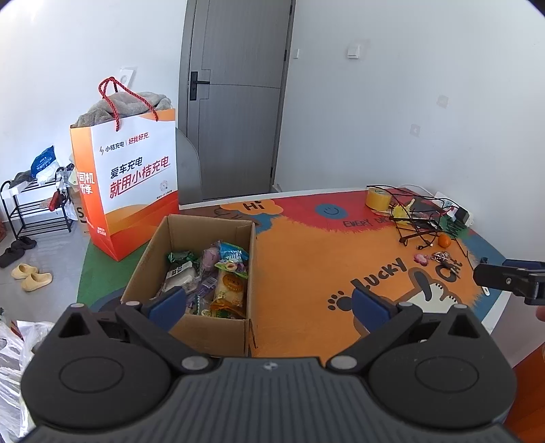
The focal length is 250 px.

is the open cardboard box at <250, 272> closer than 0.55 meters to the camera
Yes
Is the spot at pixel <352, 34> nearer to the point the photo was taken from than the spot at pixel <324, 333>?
No
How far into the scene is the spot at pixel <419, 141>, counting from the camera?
Approx. 0.923 meters
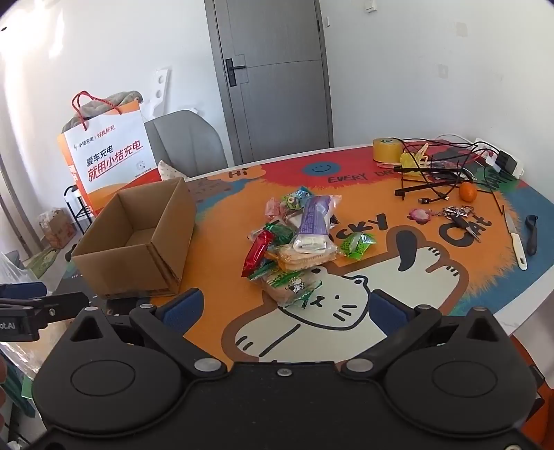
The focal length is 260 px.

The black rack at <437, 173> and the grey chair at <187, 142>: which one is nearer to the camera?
The black rack
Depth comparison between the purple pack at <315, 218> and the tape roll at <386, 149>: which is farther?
The tape roll
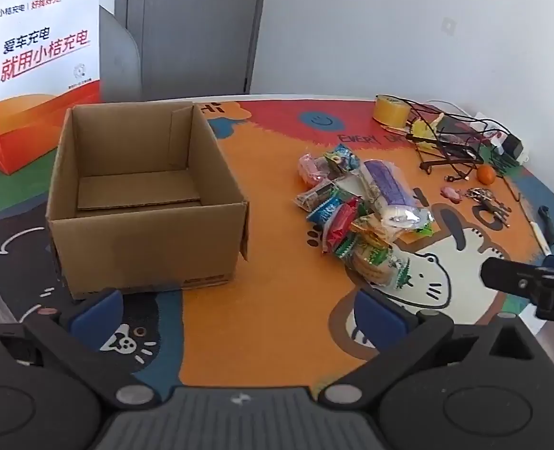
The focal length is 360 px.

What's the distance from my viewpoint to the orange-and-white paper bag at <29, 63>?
Approx. 0.334 meters
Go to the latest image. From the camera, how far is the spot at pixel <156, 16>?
Approx. 1.617 meters
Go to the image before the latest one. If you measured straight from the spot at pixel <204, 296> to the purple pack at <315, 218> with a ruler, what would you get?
Approx. 0.183 meters
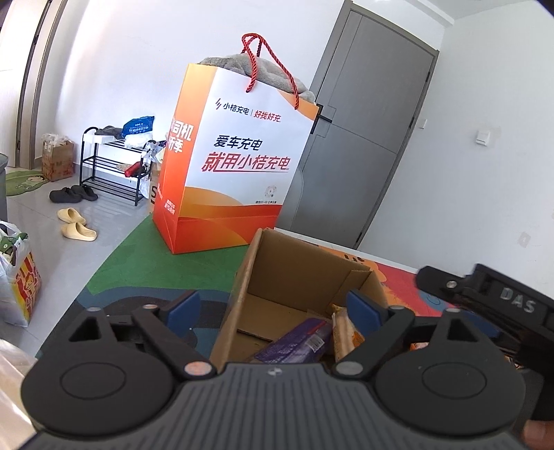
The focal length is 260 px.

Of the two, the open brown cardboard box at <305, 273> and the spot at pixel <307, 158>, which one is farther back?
The spot at pixel <307, 158>
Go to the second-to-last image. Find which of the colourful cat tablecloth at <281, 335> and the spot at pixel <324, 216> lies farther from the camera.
The spot at pixel <324, 216>
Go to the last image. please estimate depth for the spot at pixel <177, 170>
Approx. 0.317 meters
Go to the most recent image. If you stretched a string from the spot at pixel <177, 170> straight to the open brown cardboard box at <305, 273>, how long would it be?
Approx. 0.212 meters
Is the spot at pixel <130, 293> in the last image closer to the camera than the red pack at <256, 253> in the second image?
Yes
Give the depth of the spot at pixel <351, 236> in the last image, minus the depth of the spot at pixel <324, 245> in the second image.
1.818 meters
